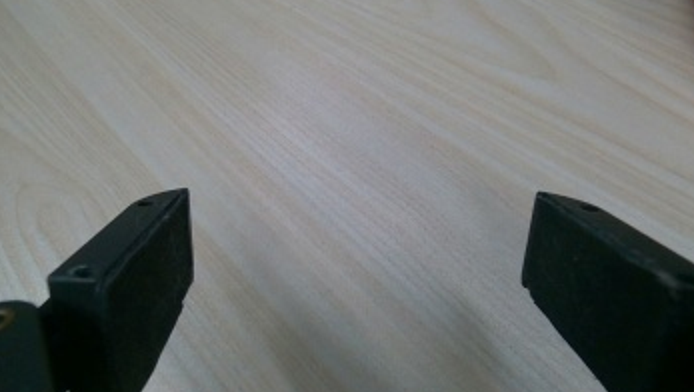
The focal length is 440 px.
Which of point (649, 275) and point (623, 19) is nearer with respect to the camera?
point (649, 275)

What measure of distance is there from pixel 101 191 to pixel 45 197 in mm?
21

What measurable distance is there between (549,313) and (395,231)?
2.13 inches

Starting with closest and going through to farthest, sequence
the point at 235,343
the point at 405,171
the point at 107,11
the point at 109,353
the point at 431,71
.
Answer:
the point at 109,353, the point at 235,343, the point at 405,171, the point at 431,71, the point at 107,11

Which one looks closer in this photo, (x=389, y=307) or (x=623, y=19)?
(x=389, y=307)

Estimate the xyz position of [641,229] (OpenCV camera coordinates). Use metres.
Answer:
(0.088, 0.010, 0.137)

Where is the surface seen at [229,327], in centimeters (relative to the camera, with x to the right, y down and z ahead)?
(-3.5, 3.8, 12.5)

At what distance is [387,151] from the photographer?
152 millimetres

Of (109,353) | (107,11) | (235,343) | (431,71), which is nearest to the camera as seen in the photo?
(109,353)

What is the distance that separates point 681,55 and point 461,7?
82mm

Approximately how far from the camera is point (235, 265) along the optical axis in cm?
13.4

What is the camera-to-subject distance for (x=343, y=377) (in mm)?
119

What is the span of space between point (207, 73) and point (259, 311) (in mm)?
100

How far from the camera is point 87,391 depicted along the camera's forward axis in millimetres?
63

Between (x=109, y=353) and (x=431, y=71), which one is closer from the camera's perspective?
(x=109, y=353)

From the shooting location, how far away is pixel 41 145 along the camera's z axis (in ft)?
0.52

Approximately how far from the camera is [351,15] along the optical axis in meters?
0.18

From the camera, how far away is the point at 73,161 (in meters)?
0.15

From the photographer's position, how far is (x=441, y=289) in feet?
0.42

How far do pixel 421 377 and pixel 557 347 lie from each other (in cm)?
3.7

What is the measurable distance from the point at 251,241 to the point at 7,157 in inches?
4.13

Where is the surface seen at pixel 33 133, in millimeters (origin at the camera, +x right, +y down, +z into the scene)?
(-123, -25, 160)

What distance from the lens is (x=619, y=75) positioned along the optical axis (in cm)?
16.5
